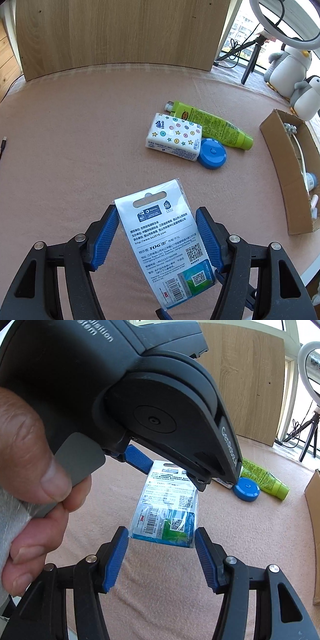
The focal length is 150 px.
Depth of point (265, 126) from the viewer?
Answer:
Roughly 27.0cm
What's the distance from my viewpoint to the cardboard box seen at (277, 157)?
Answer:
Roughly 23.9cm
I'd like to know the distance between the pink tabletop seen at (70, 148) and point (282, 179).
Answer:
Roughly 38.4cm
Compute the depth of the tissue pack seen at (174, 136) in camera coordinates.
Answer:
Roughly 20.3cm
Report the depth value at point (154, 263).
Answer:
Roughly 9.9cm
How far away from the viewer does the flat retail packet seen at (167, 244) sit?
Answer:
Roughly 10.7cm
